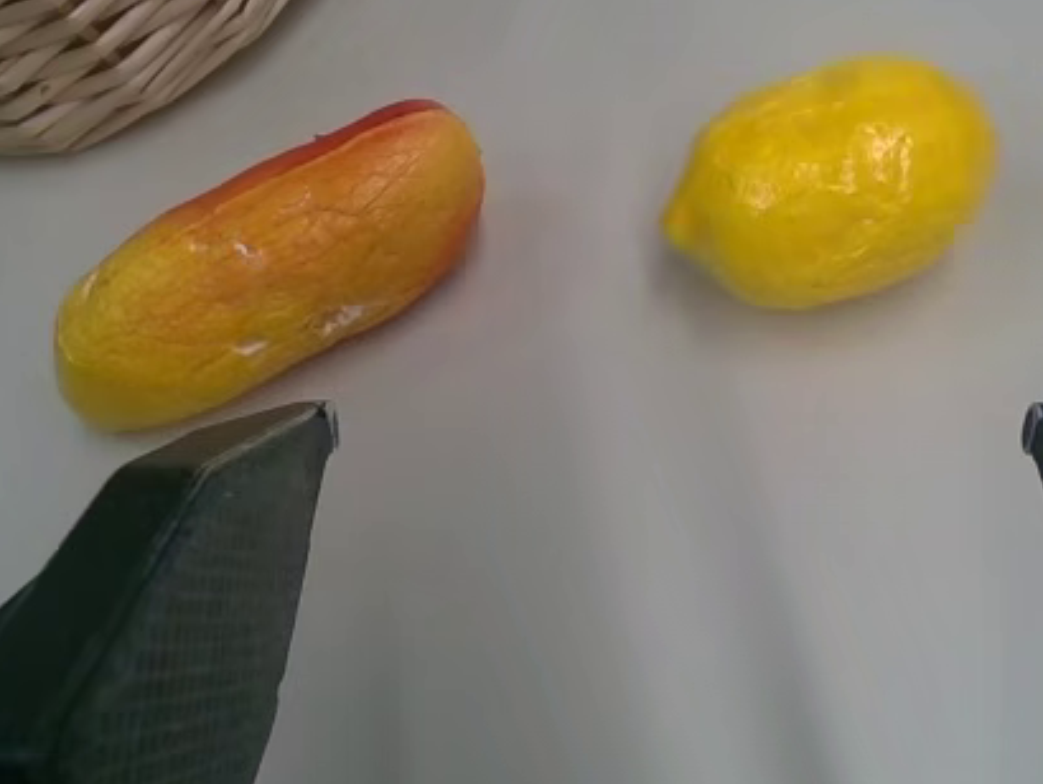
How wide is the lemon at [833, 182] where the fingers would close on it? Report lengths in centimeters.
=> 5.1 centimeters
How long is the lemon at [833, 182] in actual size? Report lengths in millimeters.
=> 76 millimeters
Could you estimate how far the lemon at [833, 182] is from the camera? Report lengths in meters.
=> 0.212 meters
